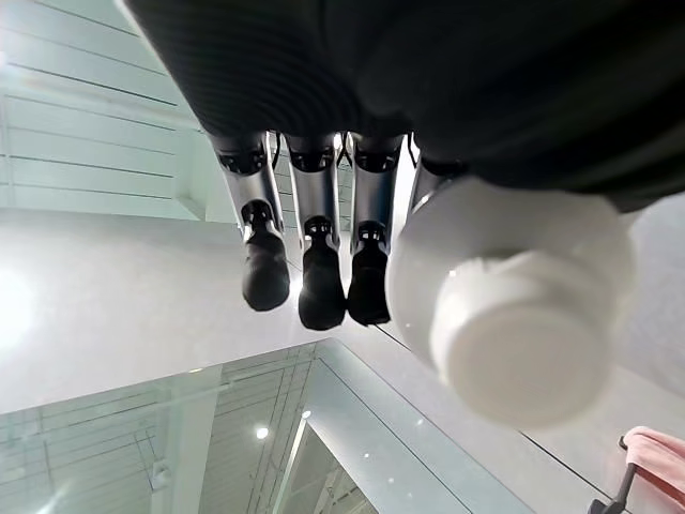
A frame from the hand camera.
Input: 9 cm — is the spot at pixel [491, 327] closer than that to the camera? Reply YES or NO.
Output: YES
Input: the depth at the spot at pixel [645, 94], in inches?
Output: 1.9
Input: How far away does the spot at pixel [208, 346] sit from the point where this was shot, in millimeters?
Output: 1093
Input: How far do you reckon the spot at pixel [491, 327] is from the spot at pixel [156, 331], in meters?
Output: 1.205
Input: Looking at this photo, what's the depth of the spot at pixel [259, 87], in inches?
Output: 2.9
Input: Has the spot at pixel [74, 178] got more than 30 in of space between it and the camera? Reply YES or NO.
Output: YES
